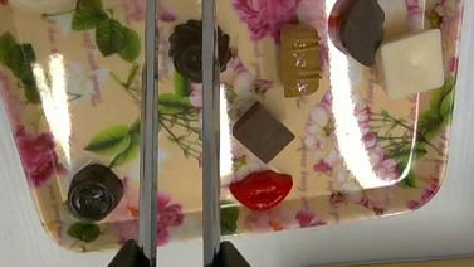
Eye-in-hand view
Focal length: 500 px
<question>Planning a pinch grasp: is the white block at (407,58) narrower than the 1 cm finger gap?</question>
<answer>No.</answer>
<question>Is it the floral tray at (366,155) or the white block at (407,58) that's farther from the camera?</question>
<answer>floral tray</answer>
